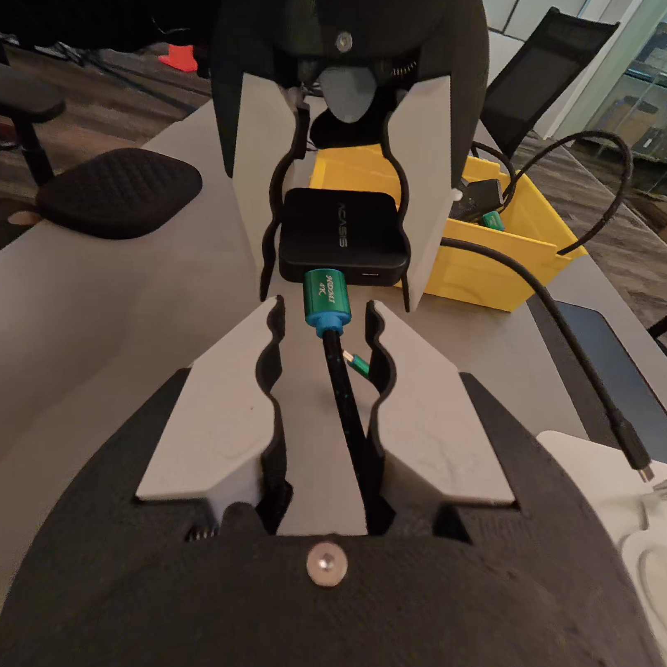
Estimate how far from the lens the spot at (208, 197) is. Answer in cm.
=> It's 44.1 cm away.
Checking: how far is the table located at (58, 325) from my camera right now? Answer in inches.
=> The table located at (58, 325) sits about 10.5 in away.
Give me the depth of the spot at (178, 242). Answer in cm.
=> Roughly 36.7 cm from the viewpoint.
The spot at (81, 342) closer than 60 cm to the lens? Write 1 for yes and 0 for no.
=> 1
